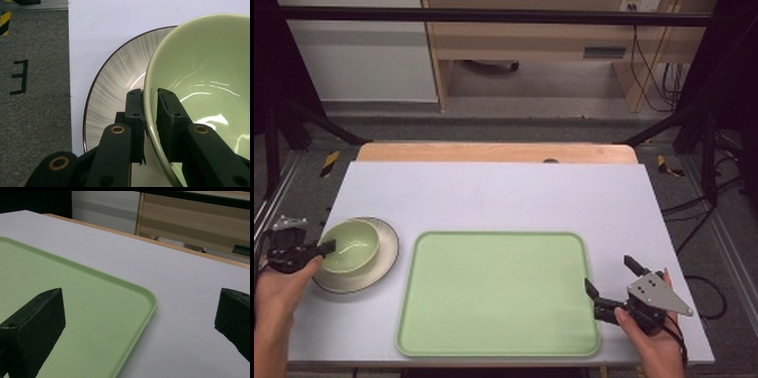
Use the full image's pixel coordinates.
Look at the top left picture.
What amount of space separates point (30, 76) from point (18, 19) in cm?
44.2

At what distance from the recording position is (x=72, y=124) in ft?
0.463

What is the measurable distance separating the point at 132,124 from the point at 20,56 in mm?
1103

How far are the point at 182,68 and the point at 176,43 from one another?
0.029m

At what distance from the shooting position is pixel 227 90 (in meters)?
0.134

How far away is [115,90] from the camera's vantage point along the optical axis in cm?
14.0

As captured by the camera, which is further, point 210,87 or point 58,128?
point 58,128

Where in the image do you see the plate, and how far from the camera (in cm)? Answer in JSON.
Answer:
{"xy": [117, 85], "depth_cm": 14.2}

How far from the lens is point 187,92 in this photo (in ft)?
0.447

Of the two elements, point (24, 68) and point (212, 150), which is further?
point (24, 68)

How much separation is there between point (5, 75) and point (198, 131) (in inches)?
43.00

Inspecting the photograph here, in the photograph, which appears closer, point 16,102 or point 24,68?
point 16,102

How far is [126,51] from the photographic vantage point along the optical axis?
5.62 inches

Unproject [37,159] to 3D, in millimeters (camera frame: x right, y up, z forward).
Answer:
(-383, -291, 760)

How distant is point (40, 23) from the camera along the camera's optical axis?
1.090 m

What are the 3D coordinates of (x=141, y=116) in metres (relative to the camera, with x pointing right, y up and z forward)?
(0.008, -0.010, 0.076)

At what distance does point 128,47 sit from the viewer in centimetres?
14.2

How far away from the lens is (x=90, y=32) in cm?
18.5
